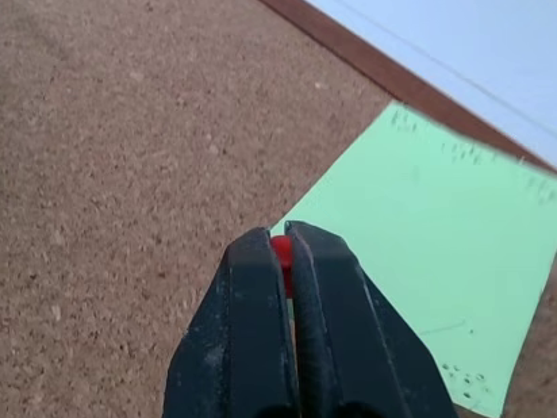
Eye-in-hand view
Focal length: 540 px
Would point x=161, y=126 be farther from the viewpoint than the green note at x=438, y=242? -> Yes
